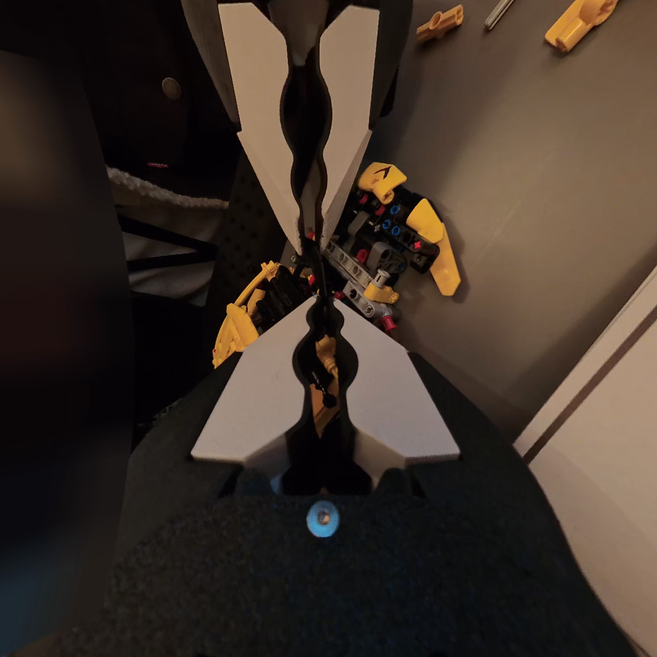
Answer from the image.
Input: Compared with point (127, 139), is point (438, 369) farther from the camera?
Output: No
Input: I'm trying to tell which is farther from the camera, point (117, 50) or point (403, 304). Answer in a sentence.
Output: For point (117, 50) versus point (403, 304), the deeper object is point (117, 50).
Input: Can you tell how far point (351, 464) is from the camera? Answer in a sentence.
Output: Looking through the camera, point (351, 464) is about 16.9 centimetres away.
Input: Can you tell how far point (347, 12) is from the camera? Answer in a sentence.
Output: In camera coordinates, point (347, 12) has a depth of 11.2 centimetres.
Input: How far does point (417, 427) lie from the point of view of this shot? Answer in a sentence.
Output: The z-distance from the camera to point (417, 427) is 7.0 centimetres.
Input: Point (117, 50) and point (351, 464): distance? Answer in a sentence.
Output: The estimated distance from point (351, 464) to point (117, 50) is 35.4 centimetres.
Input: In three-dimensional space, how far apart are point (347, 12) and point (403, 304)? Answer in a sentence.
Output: A straight line from point (347, 12) to point (403, 304) would be 13.1 centimetres long.
